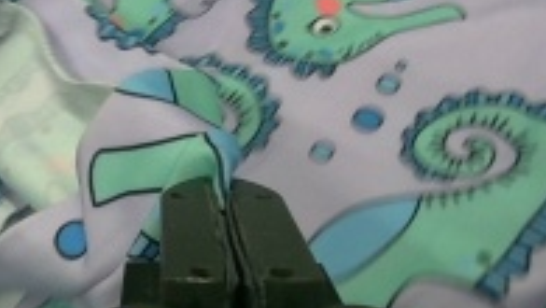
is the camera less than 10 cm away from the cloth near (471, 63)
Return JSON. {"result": false}
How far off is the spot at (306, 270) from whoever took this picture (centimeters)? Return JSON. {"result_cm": 8.1}
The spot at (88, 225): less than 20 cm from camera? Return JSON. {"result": true}
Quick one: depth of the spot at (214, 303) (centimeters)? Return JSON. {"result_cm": 7.6}
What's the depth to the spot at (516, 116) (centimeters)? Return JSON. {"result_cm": 17.1}
